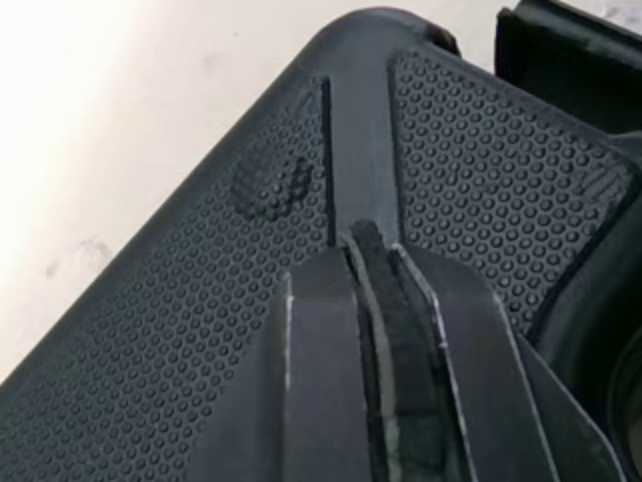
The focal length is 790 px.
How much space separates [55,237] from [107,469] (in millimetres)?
118

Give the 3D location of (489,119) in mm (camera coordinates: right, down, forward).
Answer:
(25, -18, 115)

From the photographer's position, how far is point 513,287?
4.02 inches

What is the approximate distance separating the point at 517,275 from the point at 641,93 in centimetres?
3.9

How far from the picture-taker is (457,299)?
0.246ft

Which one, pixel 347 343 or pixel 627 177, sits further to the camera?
pixel 627 177

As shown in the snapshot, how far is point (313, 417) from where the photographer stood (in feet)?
0.200

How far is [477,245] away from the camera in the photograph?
10.7 centimetres

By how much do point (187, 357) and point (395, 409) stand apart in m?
0.057

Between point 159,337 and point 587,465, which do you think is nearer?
point 587,465

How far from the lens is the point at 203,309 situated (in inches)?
4.59

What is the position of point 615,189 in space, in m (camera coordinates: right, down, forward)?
(0.039, -0.007, 0.104)

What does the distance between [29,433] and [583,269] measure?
0.281 feet

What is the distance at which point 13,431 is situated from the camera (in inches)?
4.80

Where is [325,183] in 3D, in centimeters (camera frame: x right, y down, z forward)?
(0.1, -0.9, 11.8)

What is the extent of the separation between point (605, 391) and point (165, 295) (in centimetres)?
6.5

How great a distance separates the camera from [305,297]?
0.075 meters

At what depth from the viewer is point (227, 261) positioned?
11.9 centimetres

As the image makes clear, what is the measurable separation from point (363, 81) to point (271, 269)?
0.113ft

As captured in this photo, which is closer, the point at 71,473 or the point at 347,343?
the point at 347,343

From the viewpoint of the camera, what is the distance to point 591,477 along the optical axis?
6.0 cm
